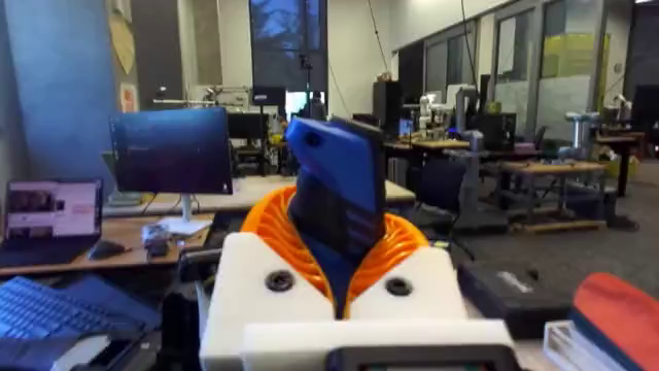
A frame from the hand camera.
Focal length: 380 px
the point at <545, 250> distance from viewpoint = 3.59 m
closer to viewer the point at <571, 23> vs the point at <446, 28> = The point at <571, 23>
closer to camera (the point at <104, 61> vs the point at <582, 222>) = The point at <104, 61>
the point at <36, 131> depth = 3.03 m
